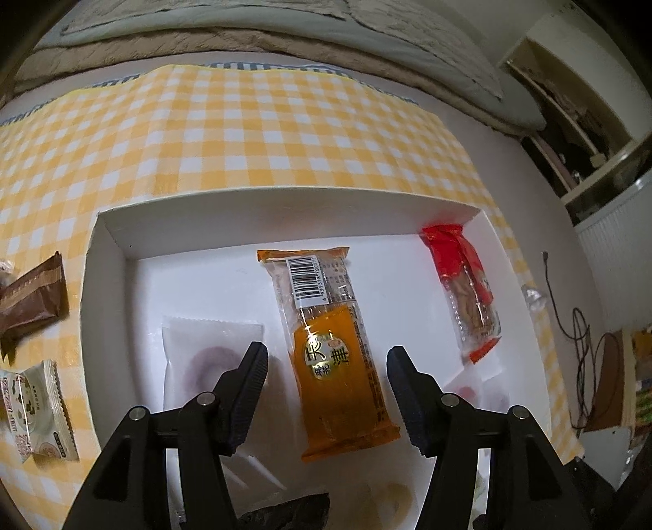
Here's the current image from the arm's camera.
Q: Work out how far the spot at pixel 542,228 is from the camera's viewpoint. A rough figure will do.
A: 19 in.
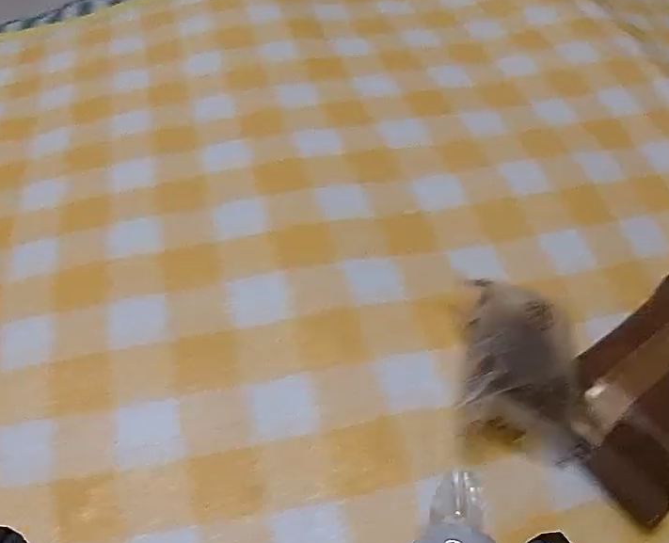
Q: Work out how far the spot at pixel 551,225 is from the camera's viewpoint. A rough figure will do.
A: 7 in.
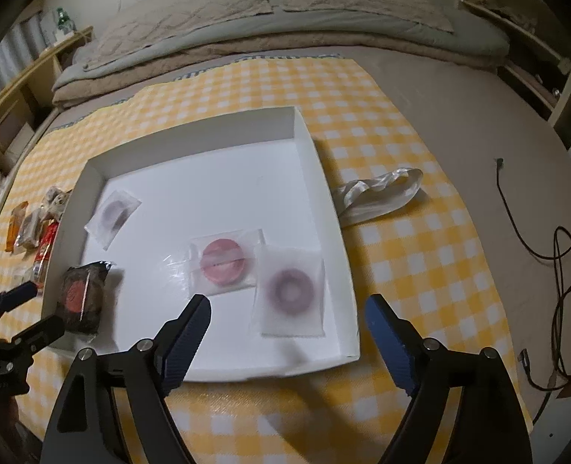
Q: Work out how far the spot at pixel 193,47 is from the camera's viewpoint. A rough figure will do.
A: 19 in.
